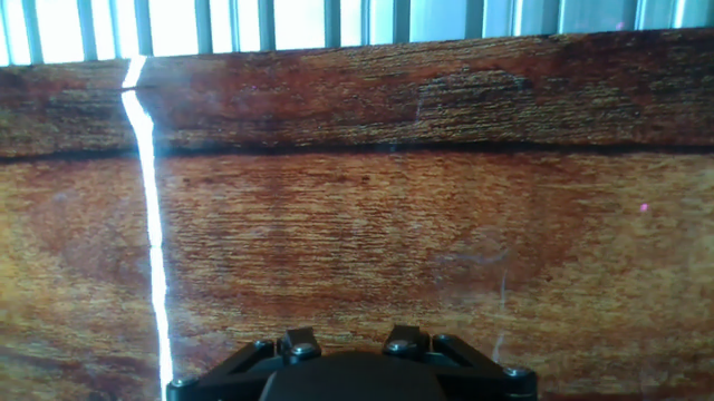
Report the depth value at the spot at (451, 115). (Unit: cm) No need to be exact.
29 cm
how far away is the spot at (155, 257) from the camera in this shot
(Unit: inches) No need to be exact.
14 in
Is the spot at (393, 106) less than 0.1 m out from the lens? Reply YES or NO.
NO
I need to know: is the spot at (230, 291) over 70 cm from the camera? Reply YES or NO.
NO
